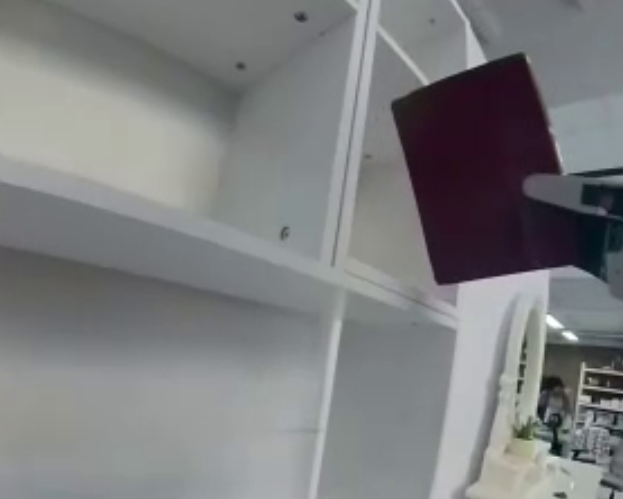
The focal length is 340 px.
**Between the spot at pixel (x=500, y=419) and the spot at pixel (x=606, y=394), which is nearer the lens?**
The spot at pixel (x=500, y=419)

**Out of the spot at pixel (x=86, y=84) and the spot at pixel (x=336, y=259), which one is the farther away?**
The spot at pixel (x=86, y=84)

**Quick one: the spot at pixel (x=289, y=369) nearer the lens than the spot at pixel (x=138, y=376)? True or false?**
False

**What's the distance to the spot at pixel (x=102, y=88) from the camera position? Round it. Spell it out.**
Forty-one centimetres

